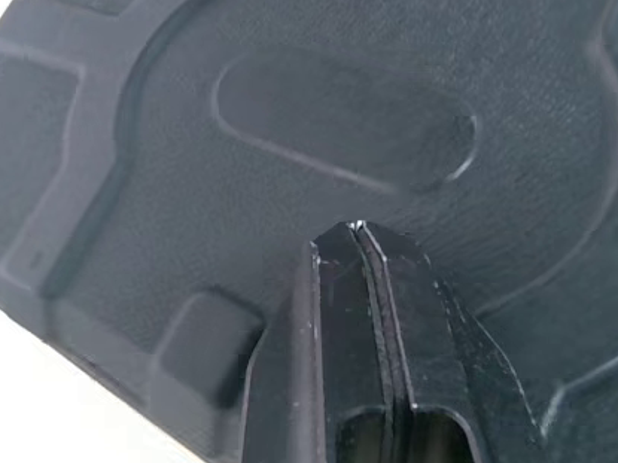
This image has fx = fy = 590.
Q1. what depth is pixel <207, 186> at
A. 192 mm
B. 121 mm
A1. B

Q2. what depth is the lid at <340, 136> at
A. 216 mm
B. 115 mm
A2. B

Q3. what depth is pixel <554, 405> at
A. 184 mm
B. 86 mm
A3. B

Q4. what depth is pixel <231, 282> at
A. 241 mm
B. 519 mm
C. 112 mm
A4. C

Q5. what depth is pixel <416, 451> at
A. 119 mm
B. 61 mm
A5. B

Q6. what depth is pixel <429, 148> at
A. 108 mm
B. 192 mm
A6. A

